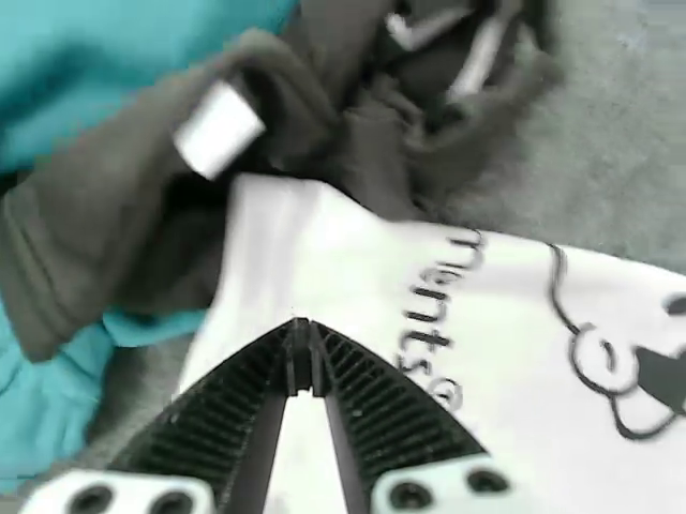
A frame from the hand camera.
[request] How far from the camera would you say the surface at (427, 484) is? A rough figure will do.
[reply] ~73 mm
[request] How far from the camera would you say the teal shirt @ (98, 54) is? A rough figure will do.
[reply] ~116 mm
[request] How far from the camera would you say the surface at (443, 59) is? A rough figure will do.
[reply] ~142 mm
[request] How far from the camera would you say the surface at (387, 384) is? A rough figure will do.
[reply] ~100 mm
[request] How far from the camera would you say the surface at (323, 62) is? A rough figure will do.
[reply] ~120 mm
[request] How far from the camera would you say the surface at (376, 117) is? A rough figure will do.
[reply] ~115 mm
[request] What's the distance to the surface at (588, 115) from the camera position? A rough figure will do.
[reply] ~175 mm
